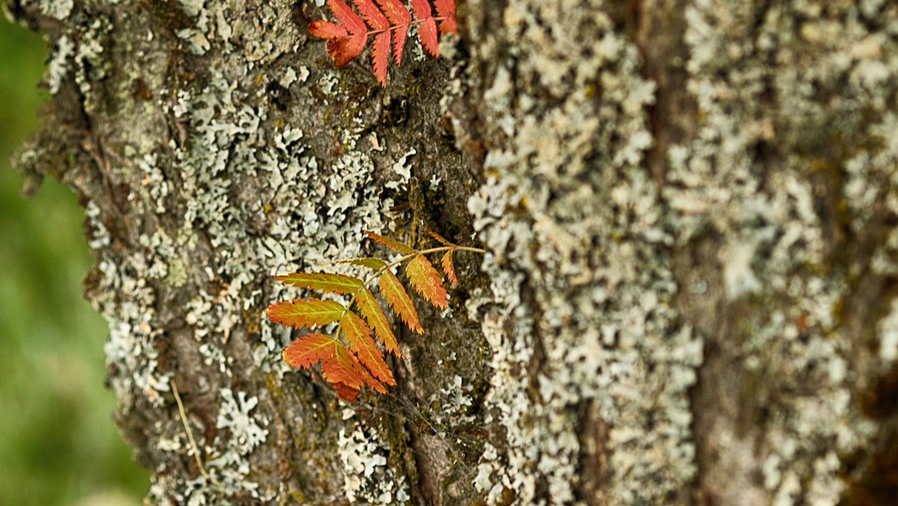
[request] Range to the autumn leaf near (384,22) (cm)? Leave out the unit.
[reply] 52.3
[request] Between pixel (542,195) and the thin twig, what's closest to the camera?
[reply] pixel (542,195)
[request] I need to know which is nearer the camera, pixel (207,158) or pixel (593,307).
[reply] pixel (593,307)
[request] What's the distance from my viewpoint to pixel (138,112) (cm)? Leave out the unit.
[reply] 59.6
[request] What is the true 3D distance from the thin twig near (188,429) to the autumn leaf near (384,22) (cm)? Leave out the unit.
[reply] 22.8
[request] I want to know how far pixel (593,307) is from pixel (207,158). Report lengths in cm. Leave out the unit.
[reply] 20.6
